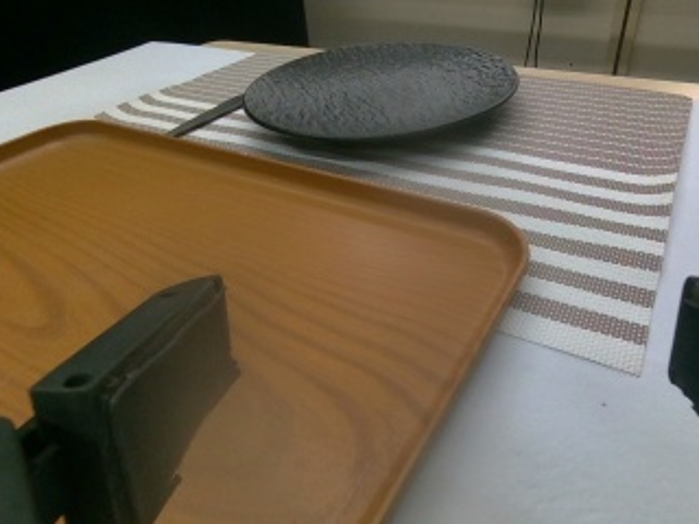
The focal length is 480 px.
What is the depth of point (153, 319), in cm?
7.4
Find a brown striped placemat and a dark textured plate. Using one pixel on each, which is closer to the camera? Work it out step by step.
Brown striped placemat: pixel (564, 164), depth ≈ 28.8 cm
Dark textured plate: pixel (376, 92), depth ≈ 38.3 cm
Compare the depths: 28.8 < 38.3
Closer: brown striped placemat
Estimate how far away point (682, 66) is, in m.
1.17
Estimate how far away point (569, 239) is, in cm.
23.2
